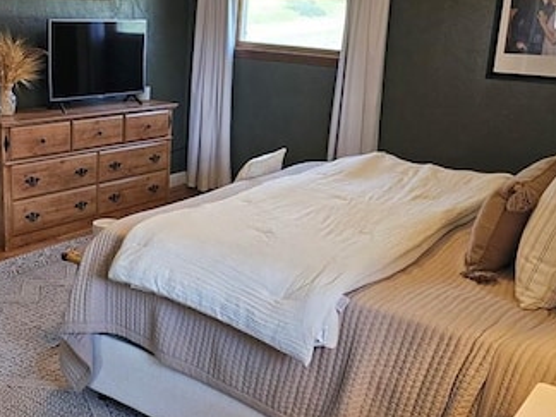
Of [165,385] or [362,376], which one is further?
[165,385]

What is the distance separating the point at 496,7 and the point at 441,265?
2674mm

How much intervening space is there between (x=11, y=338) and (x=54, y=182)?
1483 mm

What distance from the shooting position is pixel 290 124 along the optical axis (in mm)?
5481

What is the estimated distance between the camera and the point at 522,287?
2130 millimetres

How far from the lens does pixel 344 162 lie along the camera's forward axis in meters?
3.67

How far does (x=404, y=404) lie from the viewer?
197 centimetres

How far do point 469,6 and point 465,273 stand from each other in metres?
2.81

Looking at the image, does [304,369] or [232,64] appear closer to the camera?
[304,369]

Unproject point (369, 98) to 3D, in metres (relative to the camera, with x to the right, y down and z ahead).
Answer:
(0.61, -0.75, 4.97)

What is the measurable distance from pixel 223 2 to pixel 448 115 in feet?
6.29

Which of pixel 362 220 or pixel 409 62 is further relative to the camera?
pixel 409 62

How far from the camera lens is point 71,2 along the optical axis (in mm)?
4709

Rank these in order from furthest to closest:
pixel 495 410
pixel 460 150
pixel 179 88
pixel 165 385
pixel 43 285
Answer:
1. pixel 179 88
2. pixel 460 150
3. pixel 43 285
4. pixel 165 385
5. pixel 495 410

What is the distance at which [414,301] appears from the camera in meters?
2.10

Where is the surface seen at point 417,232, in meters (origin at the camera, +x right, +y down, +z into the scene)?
(0.47, 0.08, 2.52)

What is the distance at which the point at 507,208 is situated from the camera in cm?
230

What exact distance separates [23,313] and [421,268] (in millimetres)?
2002

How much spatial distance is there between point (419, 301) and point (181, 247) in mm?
757

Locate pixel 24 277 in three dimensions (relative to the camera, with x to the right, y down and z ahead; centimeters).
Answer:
(-140, 38, 380)

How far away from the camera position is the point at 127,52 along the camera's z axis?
4.90 meters

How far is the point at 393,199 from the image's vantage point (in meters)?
3.06

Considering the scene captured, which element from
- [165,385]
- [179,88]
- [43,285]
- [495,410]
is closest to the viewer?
[495,410]
